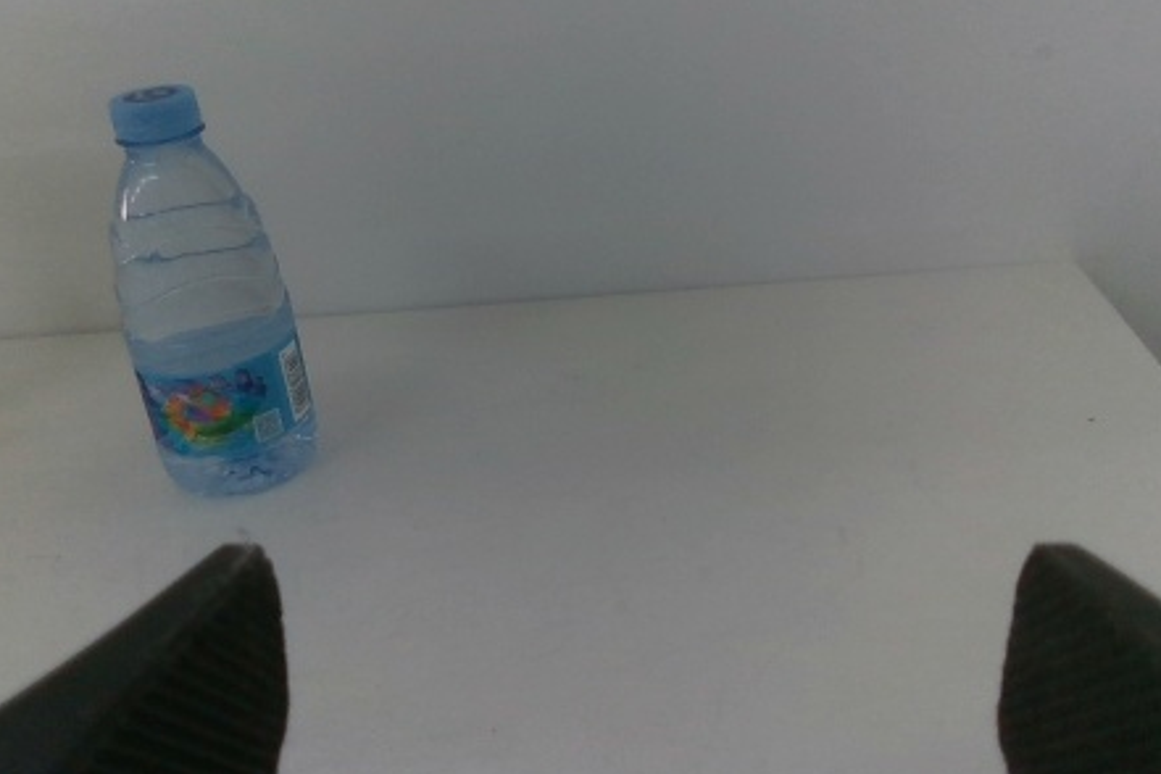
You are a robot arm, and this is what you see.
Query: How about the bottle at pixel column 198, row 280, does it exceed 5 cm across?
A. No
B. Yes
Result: B
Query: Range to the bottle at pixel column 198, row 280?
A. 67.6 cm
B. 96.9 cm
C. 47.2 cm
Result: C
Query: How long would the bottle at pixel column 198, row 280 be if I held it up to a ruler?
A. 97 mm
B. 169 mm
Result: B
